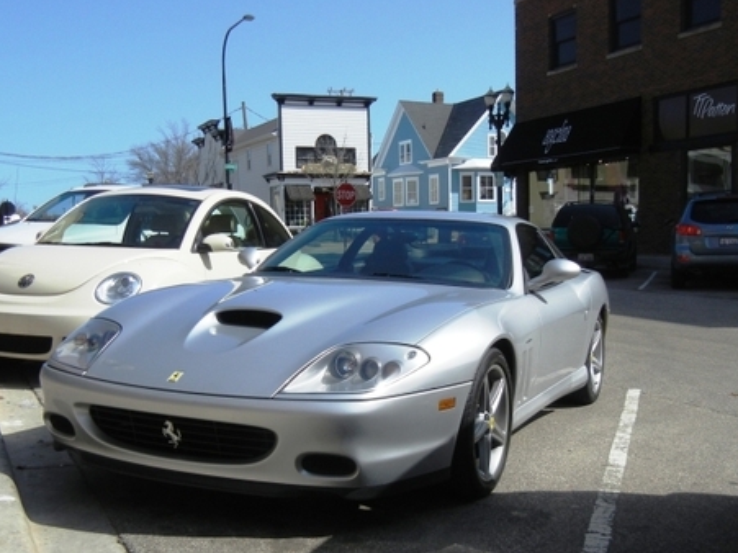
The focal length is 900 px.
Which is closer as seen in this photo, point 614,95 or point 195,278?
point 195,278

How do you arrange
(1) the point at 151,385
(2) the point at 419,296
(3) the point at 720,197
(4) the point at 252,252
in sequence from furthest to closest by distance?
(3) the point at 720,197 → (4) the point at 252,252 → (2) the point at 419,296 → (1) the point at 151,385

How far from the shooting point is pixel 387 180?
5383 cm

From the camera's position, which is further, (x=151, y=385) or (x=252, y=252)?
(x=252, y=252)

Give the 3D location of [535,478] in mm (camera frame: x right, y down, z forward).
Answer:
(833, 1010, 4519)

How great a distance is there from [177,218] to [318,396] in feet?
14.5

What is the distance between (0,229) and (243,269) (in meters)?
4.44

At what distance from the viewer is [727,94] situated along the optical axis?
69.8 ft

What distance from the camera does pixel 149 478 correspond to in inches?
144

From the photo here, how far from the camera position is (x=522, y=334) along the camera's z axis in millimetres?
4580

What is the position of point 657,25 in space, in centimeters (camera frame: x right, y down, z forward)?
(730, -637, 2296)

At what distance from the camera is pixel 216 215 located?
7690 mm

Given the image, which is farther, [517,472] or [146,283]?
[146,283]

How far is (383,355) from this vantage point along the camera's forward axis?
11.9 feet

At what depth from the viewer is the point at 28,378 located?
685 centimetres

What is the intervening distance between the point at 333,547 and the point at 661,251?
21311 millimetres

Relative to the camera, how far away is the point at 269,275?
5.09 m

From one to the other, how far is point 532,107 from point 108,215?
21.7 m

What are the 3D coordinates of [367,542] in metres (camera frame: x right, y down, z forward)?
(-0.01, 1.06, 3.60)

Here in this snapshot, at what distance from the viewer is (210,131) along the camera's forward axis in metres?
53.8

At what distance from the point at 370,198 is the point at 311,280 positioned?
162ft

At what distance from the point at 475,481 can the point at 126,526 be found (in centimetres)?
150

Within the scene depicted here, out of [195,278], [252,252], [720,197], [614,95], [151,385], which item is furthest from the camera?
[614,95]
